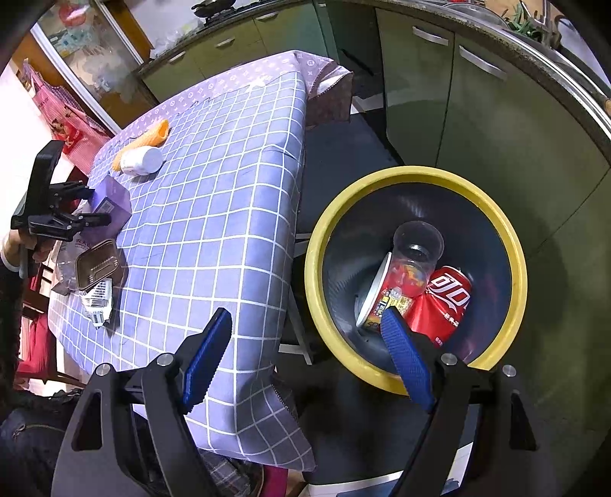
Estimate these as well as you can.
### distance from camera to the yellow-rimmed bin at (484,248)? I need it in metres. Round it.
0.22 metres

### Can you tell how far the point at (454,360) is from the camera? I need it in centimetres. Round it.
7 centimetres

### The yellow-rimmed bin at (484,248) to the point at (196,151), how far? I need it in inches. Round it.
15 inches

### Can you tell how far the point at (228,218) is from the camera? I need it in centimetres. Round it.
21 centimetres

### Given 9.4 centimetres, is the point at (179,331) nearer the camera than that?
no

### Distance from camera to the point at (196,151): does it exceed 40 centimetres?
no

